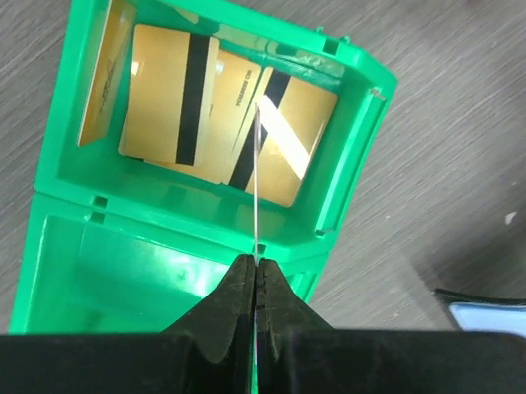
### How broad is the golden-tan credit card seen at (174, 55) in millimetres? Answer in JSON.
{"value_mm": 54}

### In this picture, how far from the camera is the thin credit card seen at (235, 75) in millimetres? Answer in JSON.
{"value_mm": 284}

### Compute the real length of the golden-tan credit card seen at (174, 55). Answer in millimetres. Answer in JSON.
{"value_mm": 86}

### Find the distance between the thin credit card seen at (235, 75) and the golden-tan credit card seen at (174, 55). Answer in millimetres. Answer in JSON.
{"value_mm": 41}

